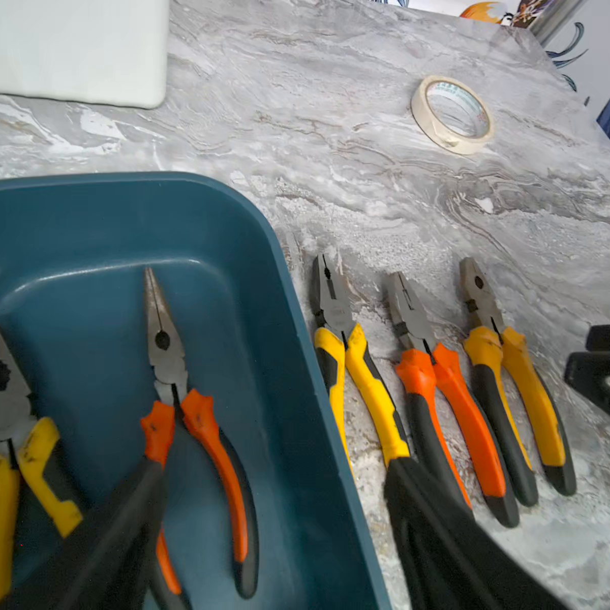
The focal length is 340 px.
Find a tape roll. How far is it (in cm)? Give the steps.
Location: (451, 113)
Edge pixels: (421, 84), (483, 146)
Size in pixels = √((483 - 421)² + (146 - 84)²) = 88 px
Physical size ≈ 9.2 cm
Distance from the camera = focal length × physical size / size in pixels = 340 × 9.2 / 88 = 35.5 cm
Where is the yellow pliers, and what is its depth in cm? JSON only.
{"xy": [17, 448], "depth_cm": 15.3}
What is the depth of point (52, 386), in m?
0.178
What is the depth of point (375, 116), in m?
0.349
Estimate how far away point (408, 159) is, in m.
0.335
